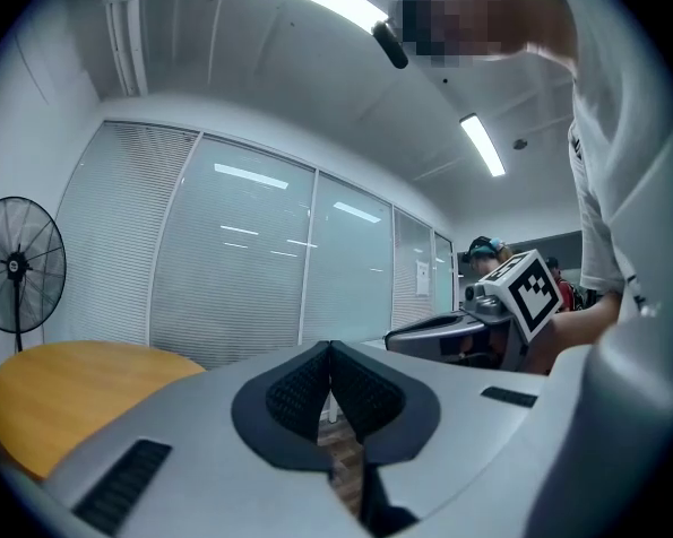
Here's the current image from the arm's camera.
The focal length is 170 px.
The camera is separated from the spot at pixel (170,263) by 82.3 cm.
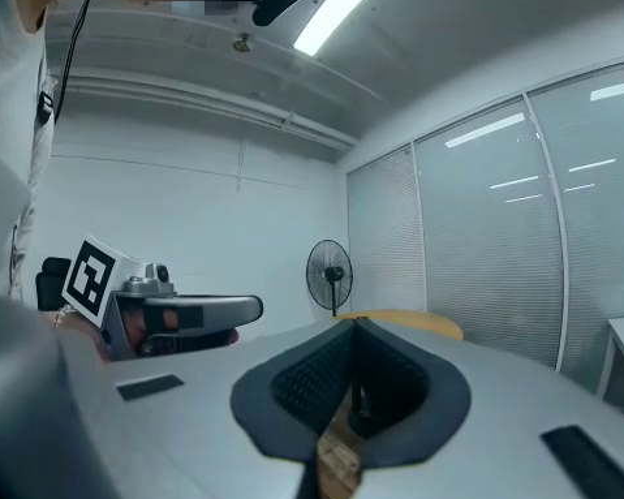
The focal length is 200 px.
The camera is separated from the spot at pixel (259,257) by 216.1 cm.
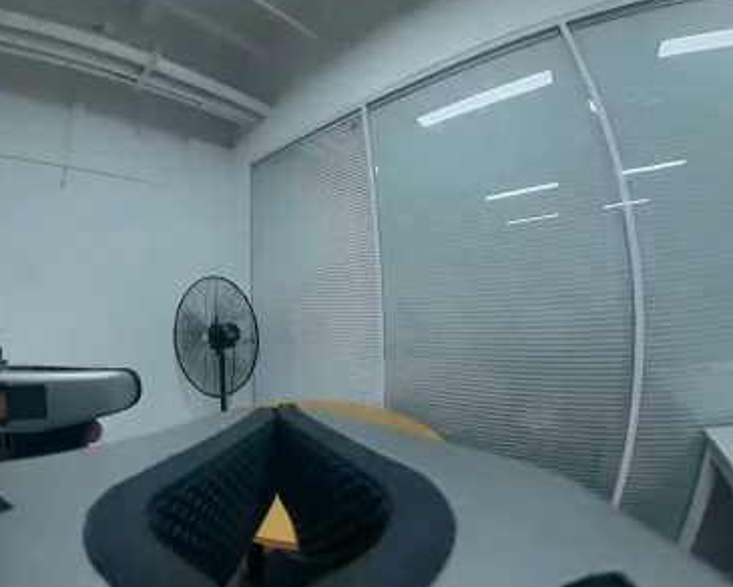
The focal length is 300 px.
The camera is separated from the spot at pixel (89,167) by 125.7 cm.
